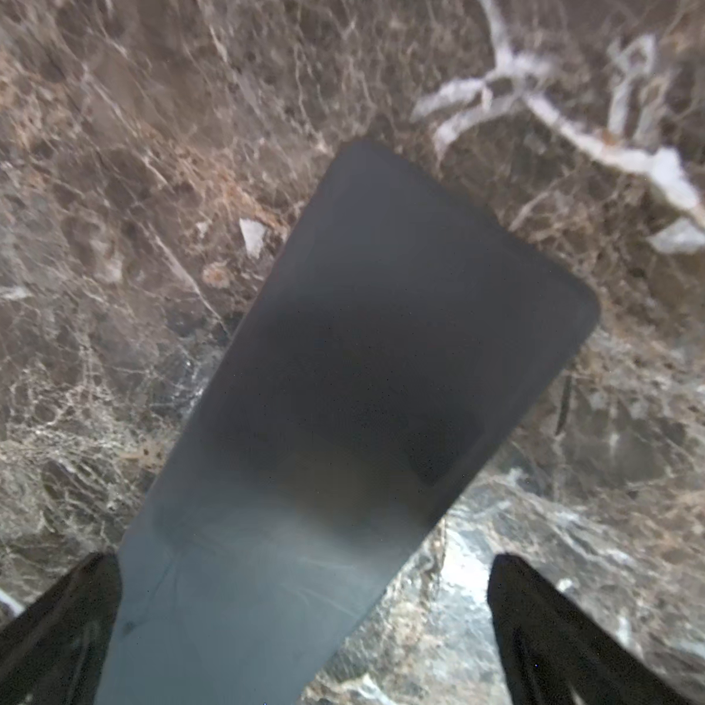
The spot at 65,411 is 0.0 cm above the work surface.
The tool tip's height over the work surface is 3.7 cm.
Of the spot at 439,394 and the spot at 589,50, the spot at 439,394 is higher.
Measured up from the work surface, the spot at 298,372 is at 2.8 cm.
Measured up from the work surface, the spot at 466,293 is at 2.6 cm.
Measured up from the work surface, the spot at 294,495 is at 2.8 cm.
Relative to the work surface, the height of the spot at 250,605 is 2.9 cm.
